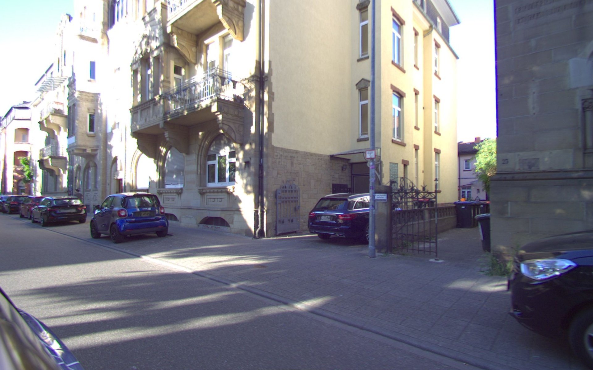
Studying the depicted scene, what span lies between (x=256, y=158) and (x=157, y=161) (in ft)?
23.1

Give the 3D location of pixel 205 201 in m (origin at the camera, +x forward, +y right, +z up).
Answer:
(12.12, -3.40, -0.68)

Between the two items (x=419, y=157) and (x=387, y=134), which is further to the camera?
(x=419, y=157)

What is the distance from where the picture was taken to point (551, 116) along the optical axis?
5325 mm

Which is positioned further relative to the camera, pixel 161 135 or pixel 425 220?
pixel 161 135

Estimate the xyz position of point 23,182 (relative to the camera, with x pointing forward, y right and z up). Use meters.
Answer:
(44.84, -38.98, 0.12)

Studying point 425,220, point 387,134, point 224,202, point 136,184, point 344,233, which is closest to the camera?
point 344,233

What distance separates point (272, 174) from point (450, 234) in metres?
6.86

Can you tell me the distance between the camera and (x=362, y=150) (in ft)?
46.0

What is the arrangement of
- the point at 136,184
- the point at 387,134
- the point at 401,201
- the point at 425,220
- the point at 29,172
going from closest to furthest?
1. the point at 401,201
2. the point at 425,220
3. the point at 387,134
4. the point at 136,184
5. the point at 29,172

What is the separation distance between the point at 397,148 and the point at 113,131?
17348 mm

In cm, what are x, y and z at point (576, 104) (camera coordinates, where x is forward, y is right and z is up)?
(517, 477, 129)

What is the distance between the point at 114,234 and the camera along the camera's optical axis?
948 centimetres

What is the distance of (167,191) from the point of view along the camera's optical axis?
46.0ft

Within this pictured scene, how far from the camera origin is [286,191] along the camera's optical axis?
35.6 ft

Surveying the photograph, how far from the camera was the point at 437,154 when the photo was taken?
1964 cm

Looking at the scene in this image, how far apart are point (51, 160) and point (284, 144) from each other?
24.4 meters

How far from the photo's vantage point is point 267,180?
33.8 feet

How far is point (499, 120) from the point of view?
589 centimetres

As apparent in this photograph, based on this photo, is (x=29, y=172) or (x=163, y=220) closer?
(x=163, y=220)

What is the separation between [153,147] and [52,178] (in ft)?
70.1

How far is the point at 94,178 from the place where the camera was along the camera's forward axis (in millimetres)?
21739

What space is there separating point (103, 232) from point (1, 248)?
249 centimetres
